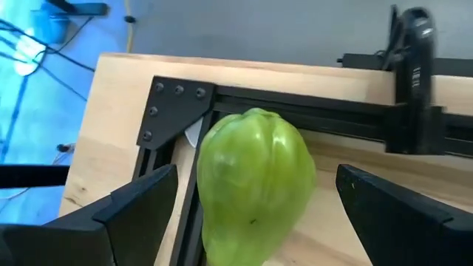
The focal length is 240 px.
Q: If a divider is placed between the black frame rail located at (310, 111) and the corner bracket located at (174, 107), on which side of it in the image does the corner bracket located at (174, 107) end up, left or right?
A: left
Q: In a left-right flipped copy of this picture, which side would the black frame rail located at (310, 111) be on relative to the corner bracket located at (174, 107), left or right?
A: left
